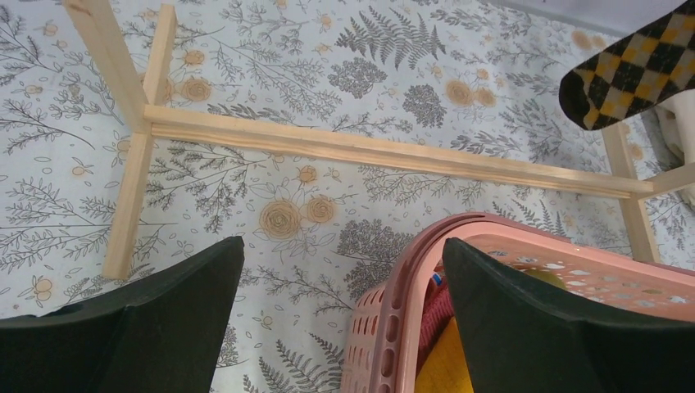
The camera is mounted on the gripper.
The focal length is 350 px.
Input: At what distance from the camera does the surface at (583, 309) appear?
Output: Its depth is about 7.6 cm.
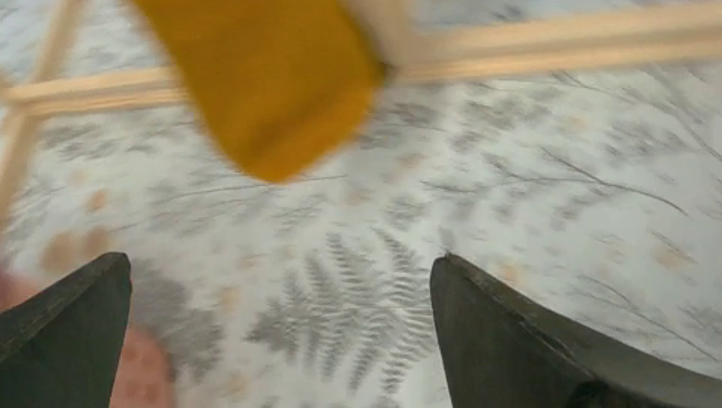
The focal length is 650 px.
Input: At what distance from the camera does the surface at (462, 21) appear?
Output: Its depth is about 43.7 cm.
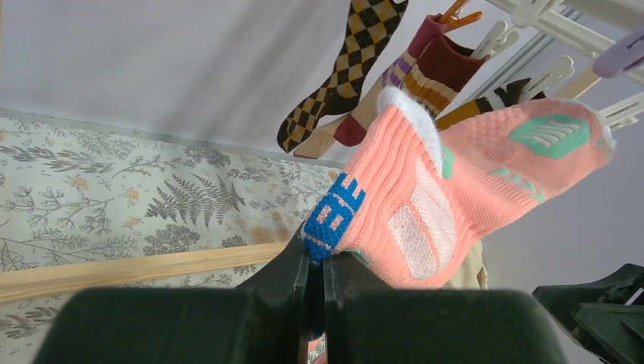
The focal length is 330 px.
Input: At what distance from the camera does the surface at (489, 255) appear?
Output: Its depth is about 81.5 cm.
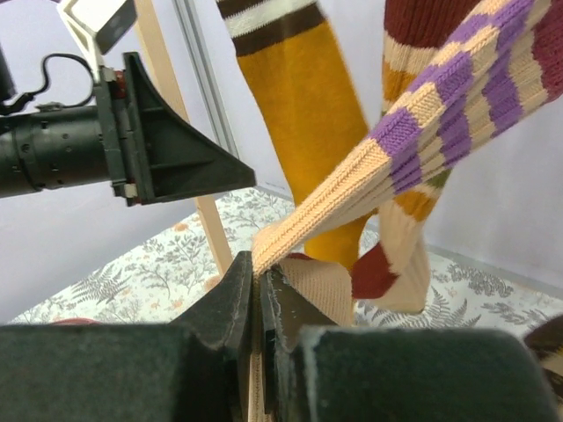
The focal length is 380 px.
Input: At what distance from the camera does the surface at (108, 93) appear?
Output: Its depth is about 24.2 cm.
